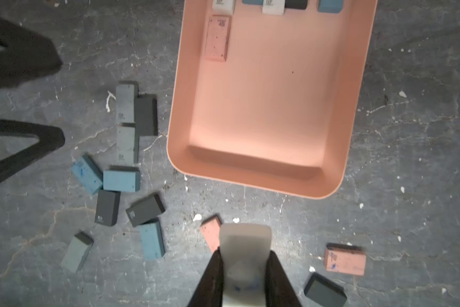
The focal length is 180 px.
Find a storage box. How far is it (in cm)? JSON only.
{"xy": [271, 107], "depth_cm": 22.2}
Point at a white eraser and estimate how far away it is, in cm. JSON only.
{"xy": [245, 235], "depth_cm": 8.6}
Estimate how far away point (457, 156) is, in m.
0.213
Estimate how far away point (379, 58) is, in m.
0.212
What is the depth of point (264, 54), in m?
0.219
